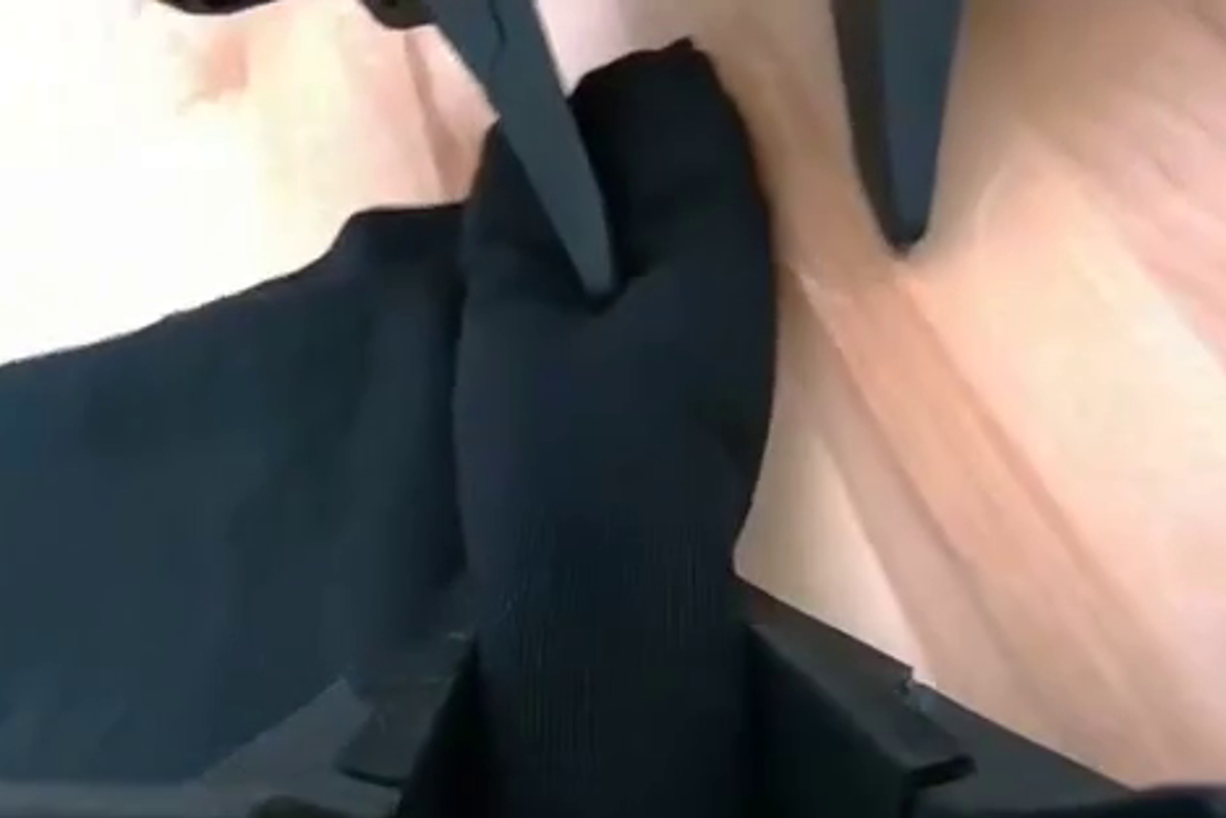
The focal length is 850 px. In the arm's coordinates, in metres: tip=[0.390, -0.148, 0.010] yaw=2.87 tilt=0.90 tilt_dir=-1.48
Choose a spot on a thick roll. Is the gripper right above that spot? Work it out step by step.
Thick roll: at (613, 497)
Going straight down, the gripper lands at: (602, 629)
Offset right in the image ≈ 0.006 m
Offset up in the image ≈ 0.012 m
Image right, in the arm's axes = (cos(yaw), sin(yaw)) = (cos(2.87), sin(2.87)) = (-0.963, 0.268)
Image up, in the arm's axes = (-sin(yaw), cos(yaw)) = (-0.268, -0.963)
Move = offset right × image right + offset up × image up = 0.006 × (-0.963, 0.268) + 0.012 × (-0.268, -0.963) = (-0.009, -0.010) m
Target = tip + move = (0.390, -0.148) + (-0.009, -0.010) = (0.381, -0.158) m
Distance to move = √((-0.009)² + (-0.010)²) = 0.013 m
Lined up (within 0.02 m)? 0.013 < 0.02, so yes
